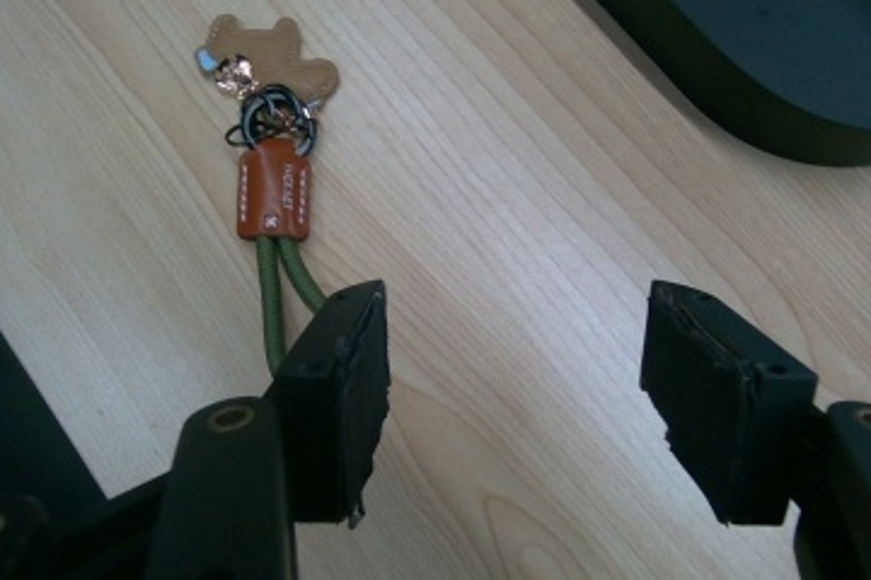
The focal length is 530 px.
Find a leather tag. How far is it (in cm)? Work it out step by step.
Location: (274, 187)
Edge pixels: (240, 187), (308, 190)
Size in pixels = sqrt((308 - 240)**2 + (190 - 187)**2) = 68 px
Real size ~ 2.4 cm
Depth = focal length * real size / size in pixels = 530 * 2.4 / 68 = 18.7 cm
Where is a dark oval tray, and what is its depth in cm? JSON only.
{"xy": [840, 80], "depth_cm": 21.0}
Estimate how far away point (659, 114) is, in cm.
20.9
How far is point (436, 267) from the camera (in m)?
0.198
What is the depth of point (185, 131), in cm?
20.8
